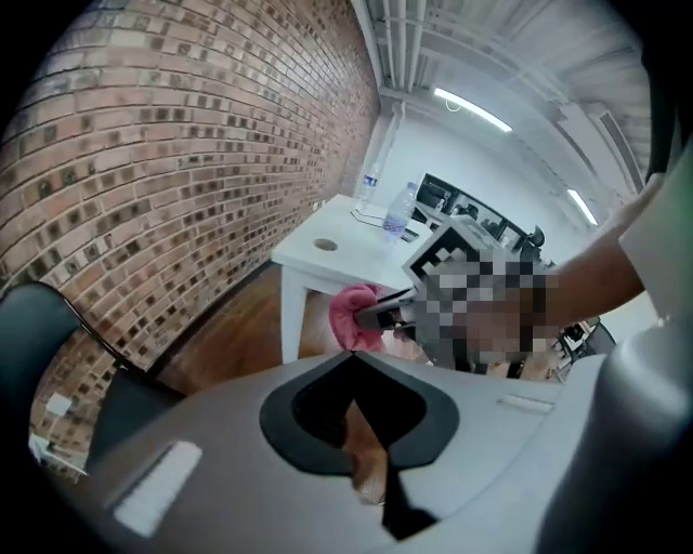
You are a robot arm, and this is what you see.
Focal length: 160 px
Of point [434, 265] and the cloth at [354, 317], the one with the larger depth is the cloth at [354, 317].
The estimated depth of the table leg at [293, 317] from the camera is 43.4 centimeters.
Comparing point [289, 239] with point [245, 252], the nearer to the camera is point [289, 239].
The depth at point [350, 236] is 47.3 centimeters.
The z-distance from the camera to point [246, 343] is 82.8 centimeters.
In camera coordinates, point [295, 196] has a depth of 135.9 centimeters.
